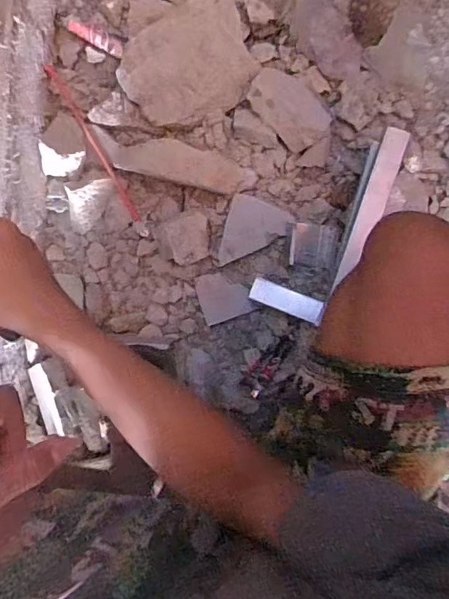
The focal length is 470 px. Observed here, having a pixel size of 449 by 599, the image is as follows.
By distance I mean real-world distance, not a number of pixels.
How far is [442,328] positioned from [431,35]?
1.812 ft

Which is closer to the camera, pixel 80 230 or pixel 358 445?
pixel 358 445

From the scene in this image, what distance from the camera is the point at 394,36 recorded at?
70.3 cm

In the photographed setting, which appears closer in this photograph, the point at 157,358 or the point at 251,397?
the point at 157,358

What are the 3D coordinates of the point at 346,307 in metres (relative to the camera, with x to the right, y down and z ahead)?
(0.114, 0.007, 0.438)

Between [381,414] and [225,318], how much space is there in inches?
14.82

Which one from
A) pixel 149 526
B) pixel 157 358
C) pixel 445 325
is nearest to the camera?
pixel 445 325

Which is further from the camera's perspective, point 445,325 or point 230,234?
point 230,234

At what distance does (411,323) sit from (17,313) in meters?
0.325

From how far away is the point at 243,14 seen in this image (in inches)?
27.20

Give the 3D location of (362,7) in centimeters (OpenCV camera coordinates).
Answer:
(20.8, -43.9, 70.0)

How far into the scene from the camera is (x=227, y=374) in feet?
2.463

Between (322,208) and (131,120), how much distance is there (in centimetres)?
32.2

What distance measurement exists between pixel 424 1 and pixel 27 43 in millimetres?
590

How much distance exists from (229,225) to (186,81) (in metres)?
0.218

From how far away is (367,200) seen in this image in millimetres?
641

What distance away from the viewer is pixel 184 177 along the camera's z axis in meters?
0.664

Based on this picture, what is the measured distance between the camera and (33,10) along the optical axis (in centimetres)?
63.2

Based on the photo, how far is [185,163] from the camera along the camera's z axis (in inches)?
26.32

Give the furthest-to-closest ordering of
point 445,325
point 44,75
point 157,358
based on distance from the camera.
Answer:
1. point 44,75
2. point 157,358
3. point 445,325

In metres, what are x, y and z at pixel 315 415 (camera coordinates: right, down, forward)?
(0.088, 0.112, 0.450)

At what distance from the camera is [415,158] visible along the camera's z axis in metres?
0.702

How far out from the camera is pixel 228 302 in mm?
748
